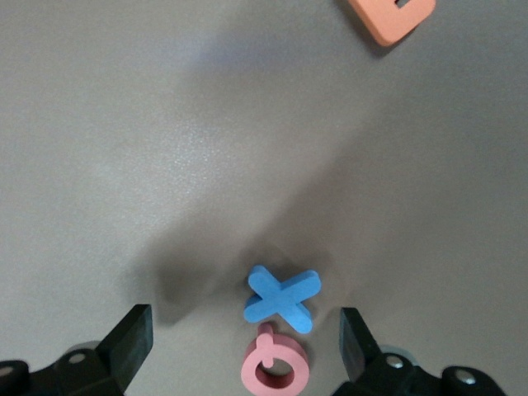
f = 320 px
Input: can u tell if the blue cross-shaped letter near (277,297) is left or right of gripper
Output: right
